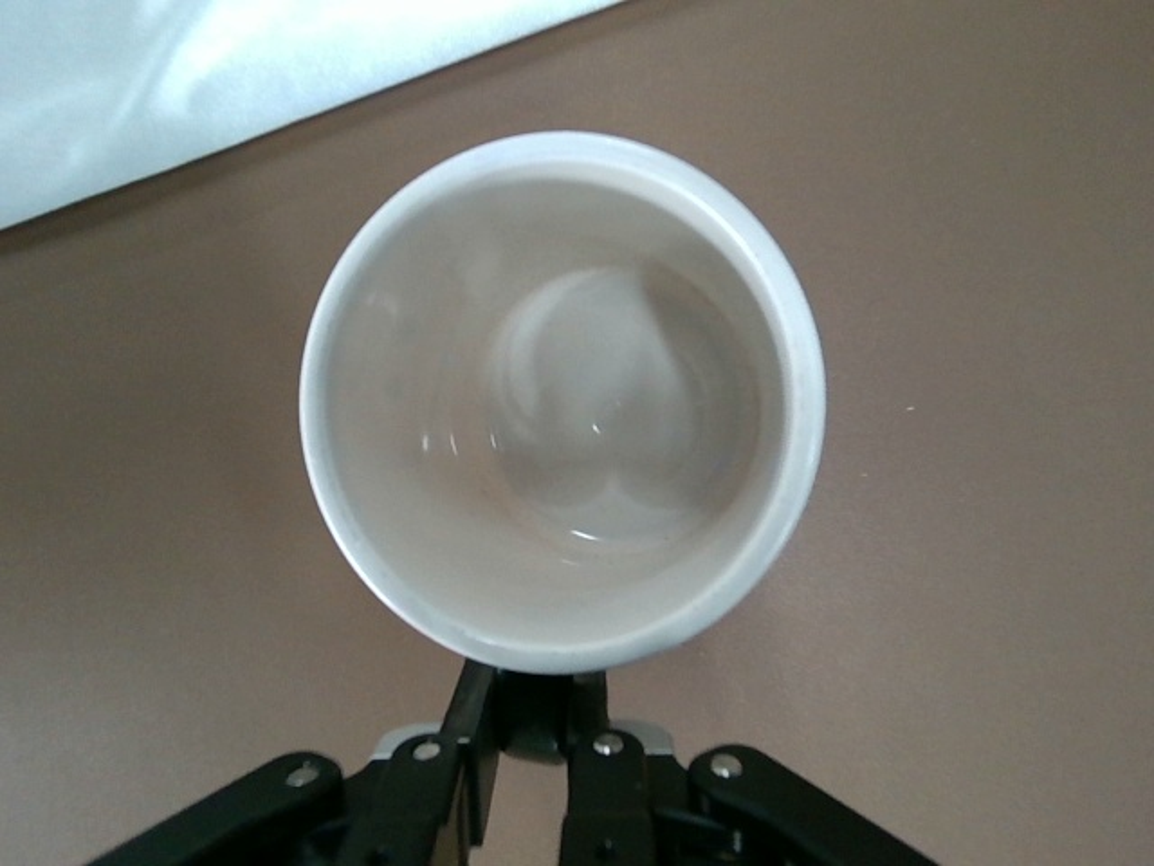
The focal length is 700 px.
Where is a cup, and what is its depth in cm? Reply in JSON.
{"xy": [563, 379], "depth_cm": 20.8}
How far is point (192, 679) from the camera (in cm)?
23.5
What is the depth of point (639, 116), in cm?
22.8
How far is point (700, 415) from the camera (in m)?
0.207
